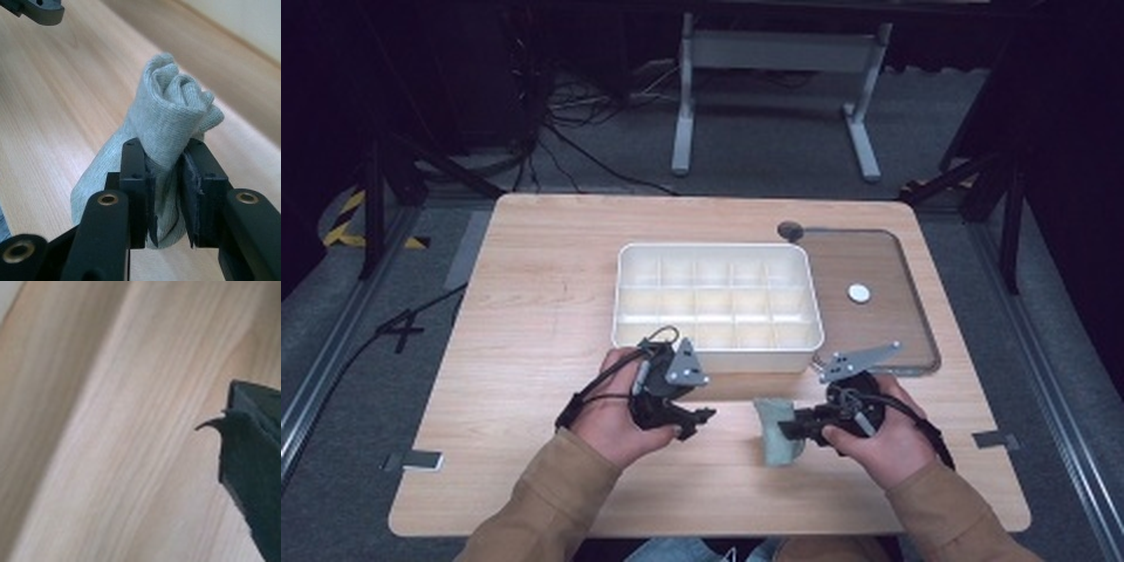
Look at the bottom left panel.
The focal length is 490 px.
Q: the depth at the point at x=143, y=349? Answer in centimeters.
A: 20
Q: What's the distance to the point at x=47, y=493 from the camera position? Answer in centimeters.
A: 17
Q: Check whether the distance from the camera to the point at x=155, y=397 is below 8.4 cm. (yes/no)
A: No
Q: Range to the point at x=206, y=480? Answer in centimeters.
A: 18
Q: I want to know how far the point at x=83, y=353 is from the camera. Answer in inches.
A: 8
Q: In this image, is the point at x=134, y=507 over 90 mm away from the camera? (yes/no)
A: Yes
